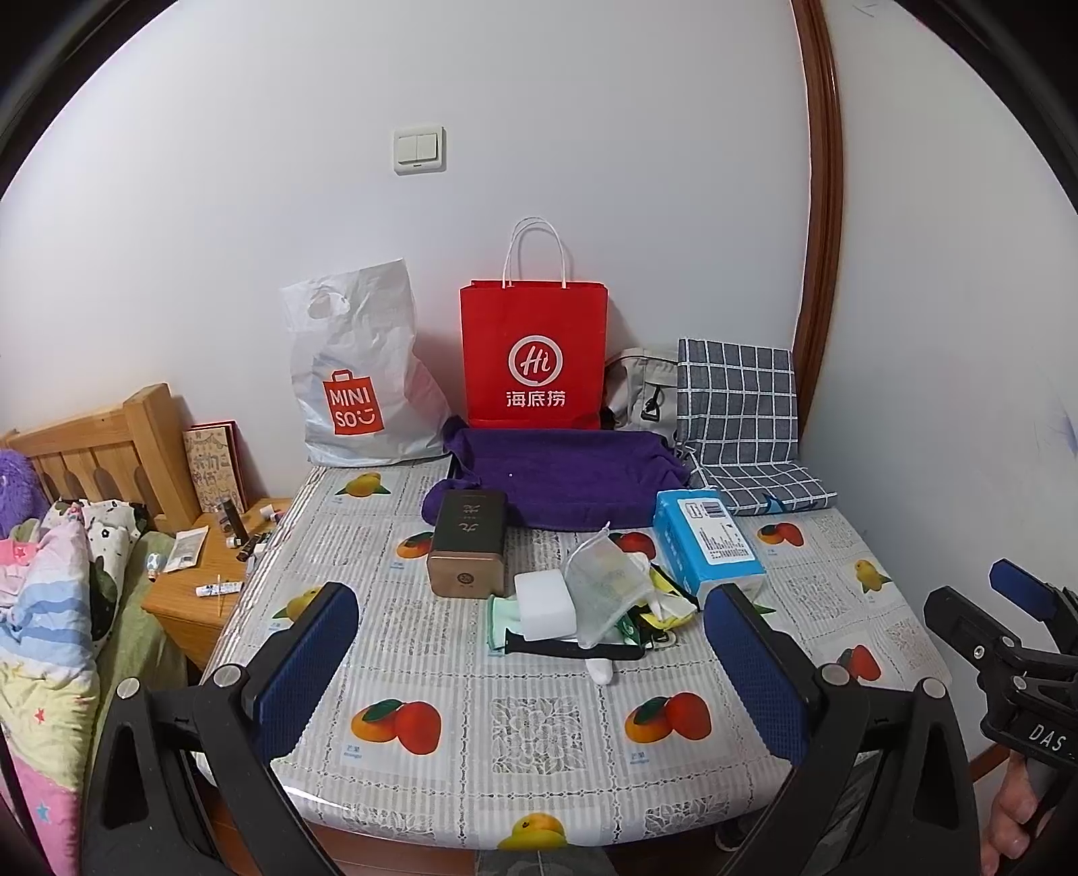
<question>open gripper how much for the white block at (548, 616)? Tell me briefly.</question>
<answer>Maybe 0.049 metres.</answer>
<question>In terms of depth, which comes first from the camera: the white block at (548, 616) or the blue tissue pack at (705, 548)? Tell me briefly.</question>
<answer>The white block.</answer>
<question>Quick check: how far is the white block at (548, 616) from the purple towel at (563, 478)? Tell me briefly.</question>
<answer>Just about 0.300 metres.</answer>
